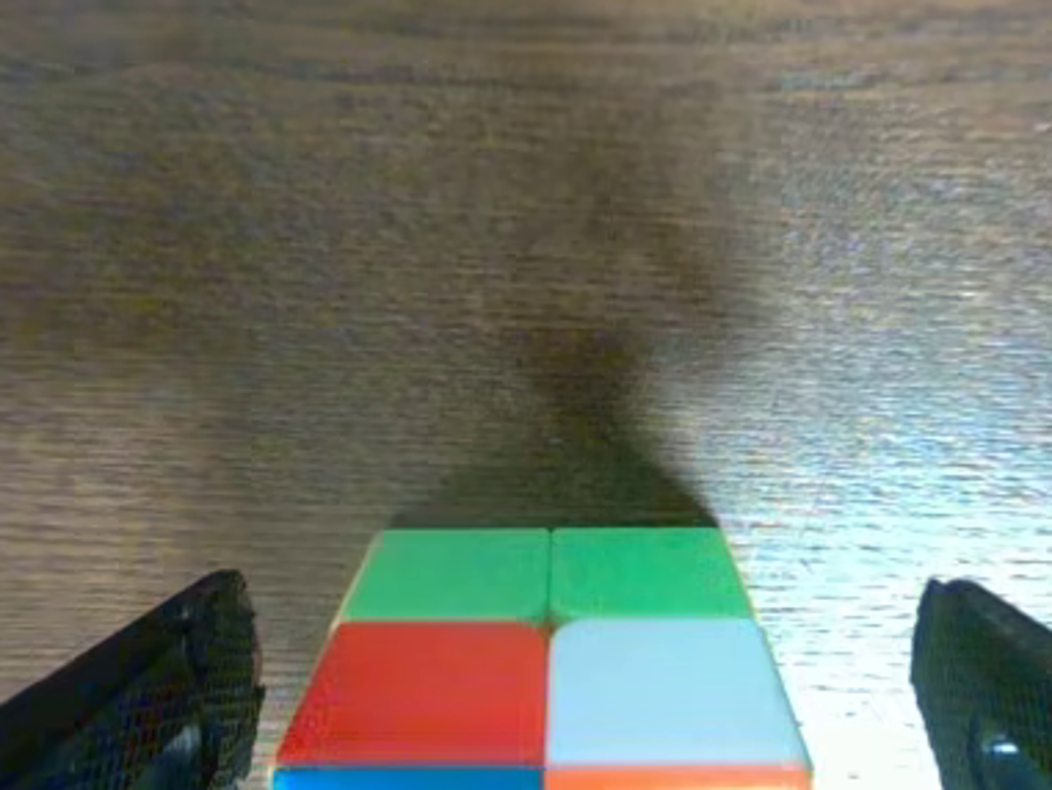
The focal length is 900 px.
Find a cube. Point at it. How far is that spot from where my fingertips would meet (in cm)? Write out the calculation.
Where the fingertips would meet: at (594, 621), depth: about 9.5 cm
Cube: at (625, 570), depth: about 11.4 cm
Forward = object depth - fingertip depth = 11.4 - 9.5 = 1.9 cm
Right of the fingertips: about 0.4 cm
Down from the fingertips: about 0.1 cm
Distance = sqrt(forward^2 + right^2 + down^2) = sqrt(1.9^2 + 0.4^2 + 0.1^2) = 1.9 cm
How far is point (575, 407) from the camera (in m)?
0.12
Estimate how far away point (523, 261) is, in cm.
12.1
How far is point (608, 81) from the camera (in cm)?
11.7
